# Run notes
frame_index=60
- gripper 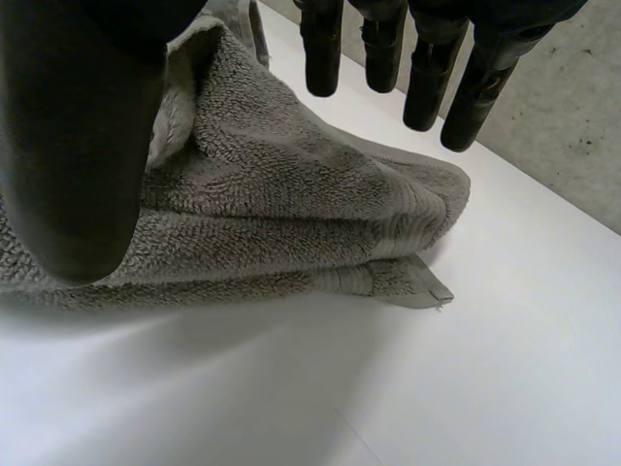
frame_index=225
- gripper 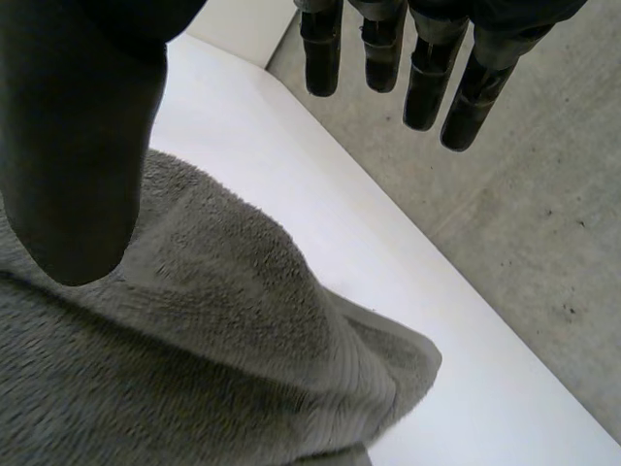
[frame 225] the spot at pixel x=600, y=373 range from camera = 0.490 meters.
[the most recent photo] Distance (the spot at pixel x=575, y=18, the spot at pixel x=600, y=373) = 0.476 meters.
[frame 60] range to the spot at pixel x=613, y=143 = 0.502 meters.
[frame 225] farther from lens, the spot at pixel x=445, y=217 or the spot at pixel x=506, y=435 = The spot at pixel x=445, y=217.
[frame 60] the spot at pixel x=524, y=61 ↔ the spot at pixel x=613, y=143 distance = 0.163 meters.
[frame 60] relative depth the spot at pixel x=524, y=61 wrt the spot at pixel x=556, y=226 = 0.086 meters.
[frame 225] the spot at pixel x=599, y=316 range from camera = 0.492 meters.
